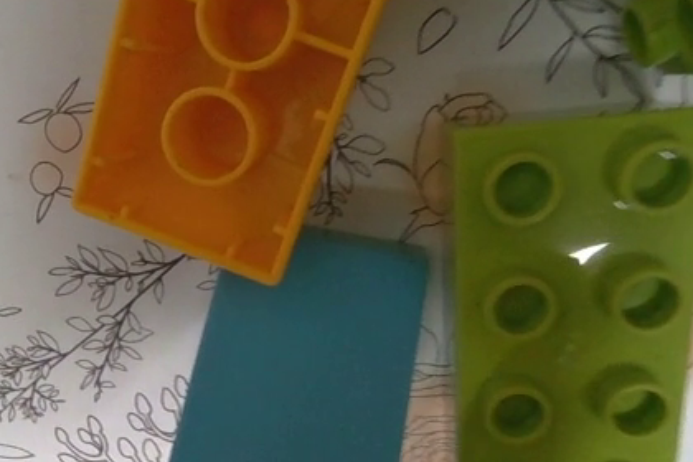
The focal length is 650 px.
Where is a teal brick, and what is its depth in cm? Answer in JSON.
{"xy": [292, 419], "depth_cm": 9.1}
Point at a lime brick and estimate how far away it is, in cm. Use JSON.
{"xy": [581, 335], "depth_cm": 8.9}
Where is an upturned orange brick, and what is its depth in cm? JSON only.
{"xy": [243, 88], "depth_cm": 8.5}
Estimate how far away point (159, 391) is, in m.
0.126
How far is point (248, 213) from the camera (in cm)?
9.1
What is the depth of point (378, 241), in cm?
10.8
